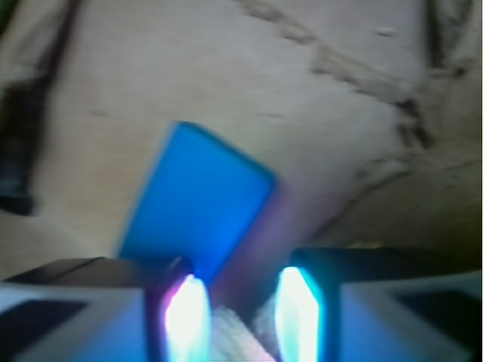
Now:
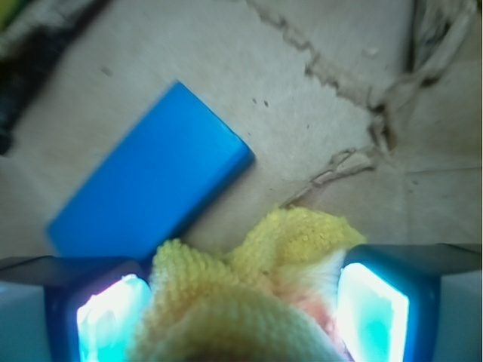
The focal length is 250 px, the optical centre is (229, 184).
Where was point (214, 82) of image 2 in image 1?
[215, 102]
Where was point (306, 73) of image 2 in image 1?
[316, 72]
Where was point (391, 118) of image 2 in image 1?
[424, 119]
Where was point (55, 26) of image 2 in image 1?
[28, 79]
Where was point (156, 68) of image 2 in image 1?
[148, 98]
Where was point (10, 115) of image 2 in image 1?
[21, 177]
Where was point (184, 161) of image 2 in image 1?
[208, 207]
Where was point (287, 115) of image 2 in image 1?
[303, 124]
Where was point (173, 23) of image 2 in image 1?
[152, 41]
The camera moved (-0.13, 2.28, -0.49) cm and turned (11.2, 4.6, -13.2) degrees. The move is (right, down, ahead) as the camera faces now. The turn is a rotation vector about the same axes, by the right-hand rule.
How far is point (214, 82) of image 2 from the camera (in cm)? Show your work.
In image 1: (215, 102)
Lens distortion: small
With the camera's turn undone = (215, 102) rotated by (-11.2, -4.6, 13.2) degrees = (209, 150)
Parallax in y = 150 - 82 = 68 px
Pixels from centre = 150 - 184 = -34 px
Depth = (focal length * move down - pixels from centre * move ahead) / parallax = (250 * 2.28 - (-34) * (-0.49)) / 68 = (570 - 16.66) / 68 = 553.34 / 68 = 8.1 cm
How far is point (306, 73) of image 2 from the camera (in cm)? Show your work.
In image 1: (316, 72)
Lens distortion: small
With the camera's turn undone = (316, 72) rotated by (-11.2, -4.6, 13.2) degrees = (306, 147)
Parallax in y = 147 - 73 = 74 px
Pixels from centre = 147 - 184 = -37 px
Depth = (focal length * move down - pixels from centre * move ahead) / parallax = (250 * 2.28 - (-37) * (-0.49)) / 74 = (570 - 18.13) / 74 = 551.87 / 74 = 7.5 cm
